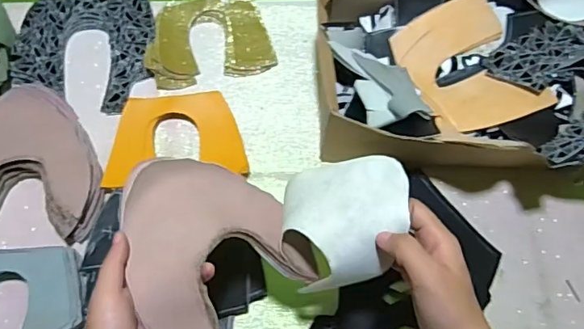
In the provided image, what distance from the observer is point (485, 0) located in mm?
614

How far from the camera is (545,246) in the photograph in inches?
22.80

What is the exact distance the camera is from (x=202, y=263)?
0.394 m

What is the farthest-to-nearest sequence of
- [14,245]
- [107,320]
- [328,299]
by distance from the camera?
[14,245] > [328,299] > [107,320]

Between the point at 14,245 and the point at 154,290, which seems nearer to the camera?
the point at 154,290

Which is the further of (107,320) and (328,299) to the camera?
(328,299)

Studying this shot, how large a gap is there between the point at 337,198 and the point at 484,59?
1.010 ft

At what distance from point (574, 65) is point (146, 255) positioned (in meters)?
0.487

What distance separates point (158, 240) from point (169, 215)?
0.84 inches

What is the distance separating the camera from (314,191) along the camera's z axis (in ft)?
1.373

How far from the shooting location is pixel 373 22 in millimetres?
649

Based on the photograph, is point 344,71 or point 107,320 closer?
point 107,320

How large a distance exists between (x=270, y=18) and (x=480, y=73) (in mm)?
291

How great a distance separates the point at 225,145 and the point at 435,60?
271mm

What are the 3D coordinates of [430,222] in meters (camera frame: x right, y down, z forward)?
(0.103, 0.044, 0.382)

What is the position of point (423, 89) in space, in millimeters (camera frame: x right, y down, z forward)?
(152, -87, 597)

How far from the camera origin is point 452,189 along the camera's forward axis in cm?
61.2

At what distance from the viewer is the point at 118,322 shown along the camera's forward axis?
1.154 ft

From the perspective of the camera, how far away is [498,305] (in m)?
0.558

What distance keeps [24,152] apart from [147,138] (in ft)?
0.455

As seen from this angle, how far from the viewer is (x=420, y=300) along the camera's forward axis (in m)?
0.352

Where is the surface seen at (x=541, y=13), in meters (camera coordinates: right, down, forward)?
(0.291, -0.176, 0.608)

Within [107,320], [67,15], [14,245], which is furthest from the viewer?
[67,15]
